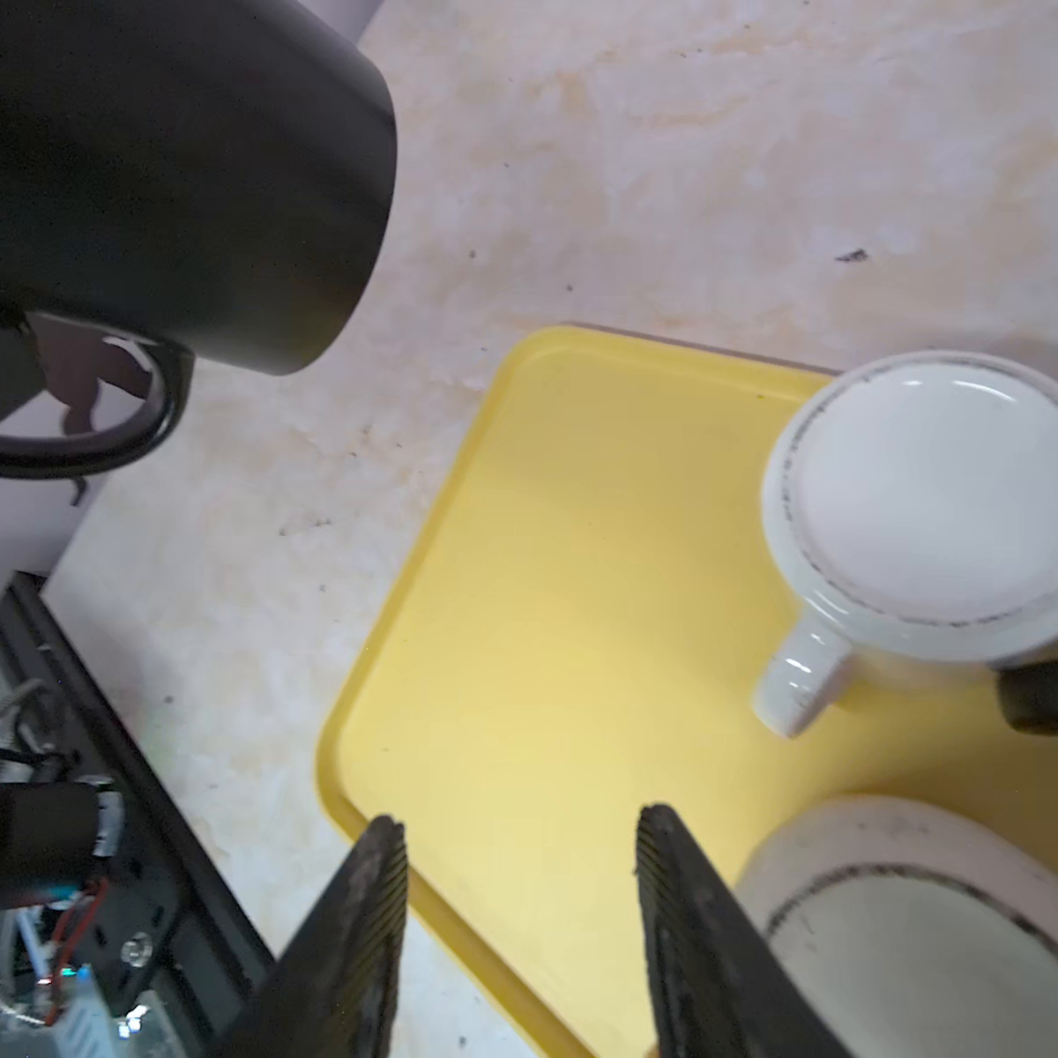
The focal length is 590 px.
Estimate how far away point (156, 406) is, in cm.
15.5
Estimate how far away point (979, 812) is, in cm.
19.0
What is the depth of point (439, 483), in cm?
35.2
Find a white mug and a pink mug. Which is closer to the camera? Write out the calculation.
White mug: pixel (950, 495), depth ≈ 15.4 cm
Pink mug: pixel (933, 944), depth ≈ 11.8 cm
Depths: 11.8 < 15.4
Answer: pink mug
